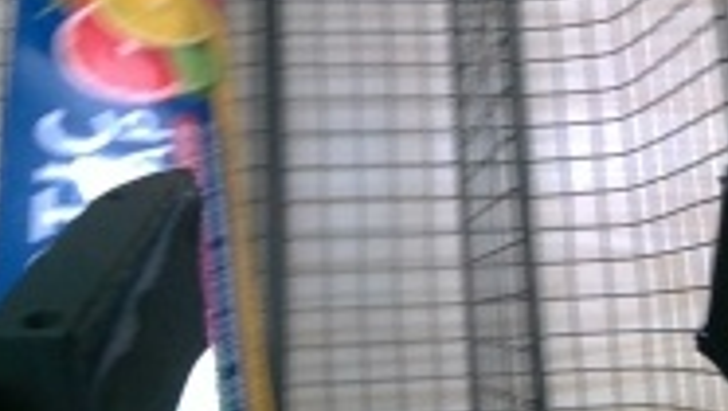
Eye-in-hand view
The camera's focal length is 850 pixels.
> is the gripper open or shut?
it's open, with its fingers apart.
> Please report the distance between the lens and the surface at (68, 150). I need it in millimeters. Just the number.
184
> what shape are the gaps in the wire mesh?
they're mostly rectangular.
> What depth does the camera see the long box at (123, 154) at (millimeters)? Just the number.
185
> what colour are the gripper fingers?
they're black.
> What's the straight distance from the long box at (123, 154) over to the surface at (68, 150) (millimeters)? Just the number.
12
